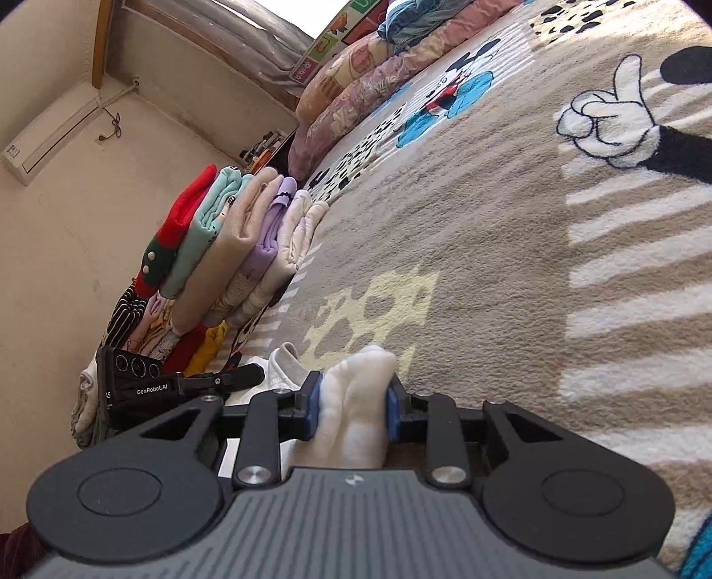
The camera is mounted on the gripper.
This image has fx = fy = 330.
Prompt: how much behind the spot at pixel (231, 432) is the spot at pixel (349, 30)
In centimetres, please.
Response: 102.4

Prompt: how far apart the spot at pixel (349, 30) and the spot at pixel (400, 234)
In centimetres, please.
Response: 143.4

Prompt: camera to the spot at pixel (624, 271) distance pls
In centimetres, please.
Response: 8.7

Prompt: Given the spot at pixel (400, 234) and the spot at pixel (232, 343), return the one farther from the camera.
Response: spot at pixel (232, 343)

